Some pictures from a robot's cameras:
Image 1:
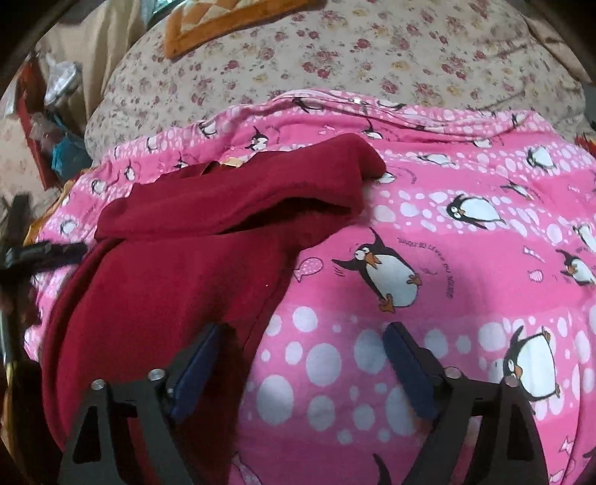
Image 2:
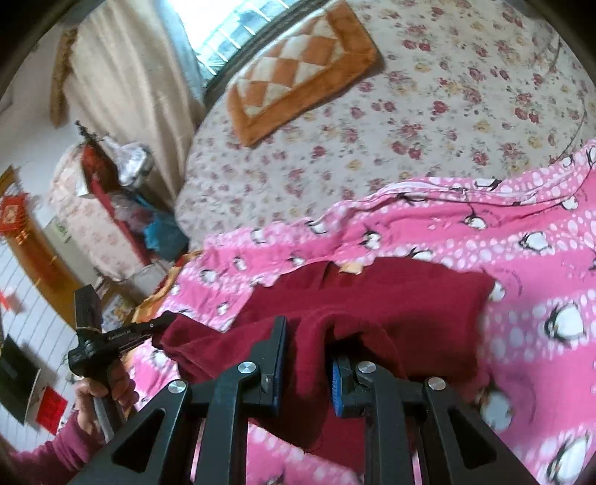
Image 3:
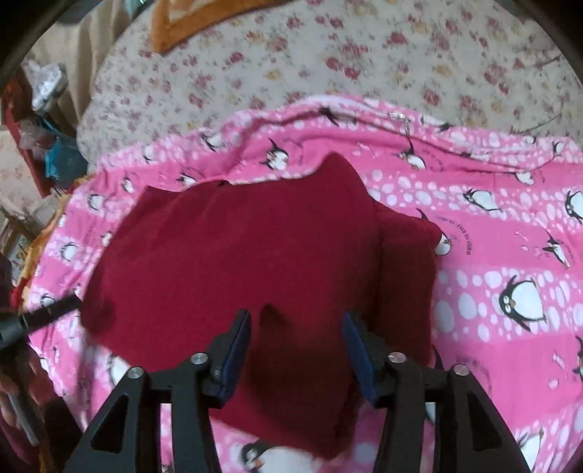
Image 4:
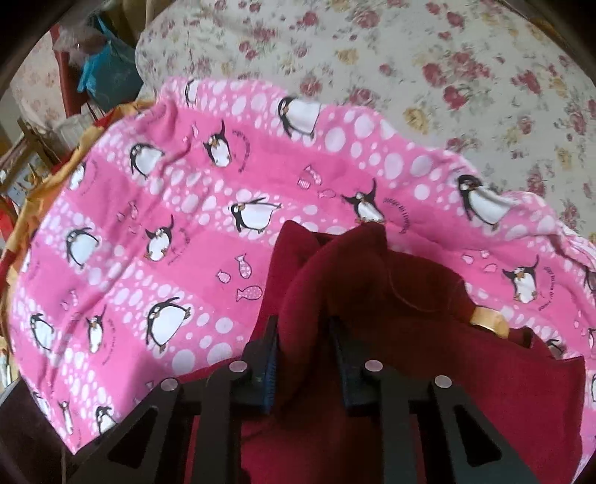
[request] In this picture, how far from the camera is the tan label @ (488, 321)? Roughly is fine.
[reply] The distance between the camera and the tan label @ (488, 321) comes out to 6 inches.
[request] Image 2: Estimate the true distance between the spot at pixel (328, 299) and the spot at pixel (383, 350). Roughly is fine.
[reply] In the real scene, the spot at pixel (328, 299) and the spot at pixel (383, 350) are separated by 10 inches, point to point.
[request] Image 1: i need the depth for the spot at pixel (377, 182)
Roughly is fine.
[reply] By my estimate, the spot at pixel (377, 182) is 8 inches from the camera.
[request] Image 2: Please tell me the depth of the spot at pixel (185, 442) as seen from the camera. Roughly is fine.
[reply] The camera sees the spot at pixel (185, 442) at a depth of 2 inches.
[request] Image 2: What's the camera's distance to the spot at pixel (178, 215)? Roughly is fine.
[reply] In camera coordinates, the spot at pixel (178, 215) has a depth of 35 inches.
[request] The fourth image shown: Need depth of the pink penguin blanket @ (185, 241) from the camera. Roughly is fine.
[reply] In camera coordinates, the pink penguin blanket @ (185, 241) has a depth of 9 inches.
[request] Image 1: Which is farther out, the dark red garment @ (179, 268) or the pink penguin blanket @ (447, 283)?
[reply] Between the dark red garment @ (179, 268) and the pink penguin blanket @ (447, 283), the greater distance from the camera belongs to the dark red garment.
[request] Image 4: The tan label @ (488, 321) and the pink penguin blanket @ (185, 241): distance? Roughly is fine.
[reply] The straight-line distance between the tan label @ (488, 321) and the pink penguin blanket @ (185, 241) is 12 inches.
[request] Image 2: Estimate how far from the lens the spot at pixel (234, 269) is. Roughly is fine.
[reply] Along the camera's viewing axis, the spot at pixel (234, 269) is 25 inches out.
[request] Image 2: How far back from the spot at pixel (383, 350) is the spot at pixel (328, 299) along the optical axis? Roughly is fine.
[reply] Taking the spot at pixel (383, 350) as the reference, the spot at pixel (328, 299) is farther away by 10 inches.
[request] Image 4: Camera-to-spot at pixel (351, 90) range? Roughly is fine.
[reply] Relative to the camera, the spot at pixel (351, 90) sits at a depth of 7 inches.
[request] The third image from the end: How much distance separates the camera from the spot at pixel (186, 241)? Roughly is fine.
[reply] The distance between the camera and the spot at pixel (186, 241) comes out to 43 inches.
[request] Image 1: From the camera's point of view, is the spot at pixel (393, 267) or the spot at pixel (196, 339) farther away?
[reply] When the spot at pixel (196, 339) and the spot at pixel (393, 267) are compared by camera distance, the farther is the spot at pixel (393, 267).
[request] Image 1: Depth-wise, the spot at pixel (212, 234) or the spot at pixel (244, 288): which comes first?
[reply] Weighing the spot at pixel (212, 234) against the spot at pixel (244, 288) for camera distance, the nearer is the spot at pixel (244, 288).
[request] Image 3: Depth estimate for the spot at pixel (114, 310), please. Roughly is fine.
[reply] From where the picture was taken, the spot at pixel (114, 310) is about 7 inches away.
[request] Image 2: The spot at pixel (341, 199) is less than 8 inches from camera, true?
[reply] No.
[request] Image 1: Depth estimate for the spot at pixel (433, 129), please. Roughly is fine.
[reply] The spot at pixel (433, 129) sits 10 inches from the camera.
